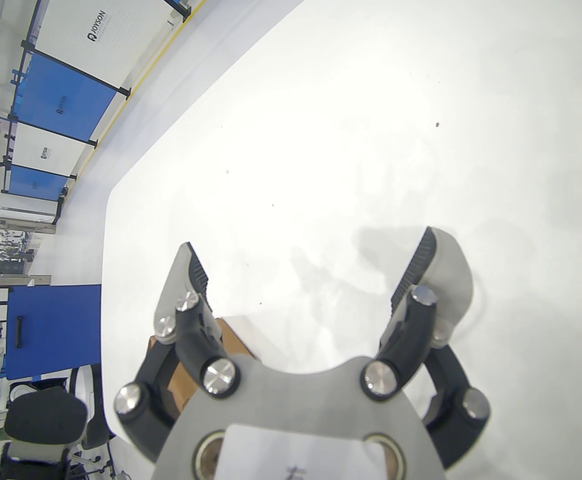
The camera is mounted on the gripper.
From where this photo was taken, how far away is pixel x=420, y=217, in cm? Answer in JSON.
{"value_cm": 16.8}
Which one's nearer, pixel x=226, y=446 or pixel x=530, y=316? Answer in JSON.
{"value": "pixel x=226, y=446"}
Of pixel x=516, y=352 and pixel x=398, y=385, which has the smaller depth? Answer in JSON.
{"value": "pixel x=398, y=385"}
Pixel x=367, y=134: more than 10 centimeters from the lens or not? Answer in JSON.
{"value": true}
For this image, determine the depth of pixel x=129, y=47. I need it in cm. Answer in JSON.
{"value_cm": 239.9}
how far pixel x=398, y=385 from pixel x=129, y=47
I need it in cm. Answer in JSON.
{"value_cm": 388.2}
